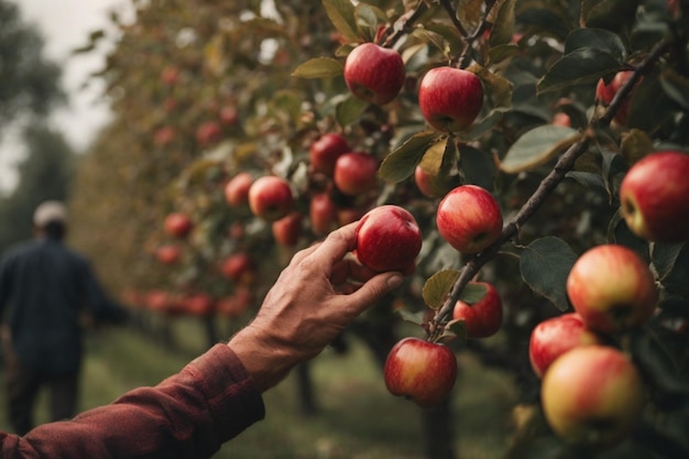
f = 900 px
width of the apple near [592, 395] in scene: 8.1cm.
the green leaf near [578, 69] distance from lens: 90.8cm.
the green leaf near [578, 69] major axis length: 8.5cm.
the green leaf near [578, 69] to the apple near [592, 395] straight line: 35.5cm.
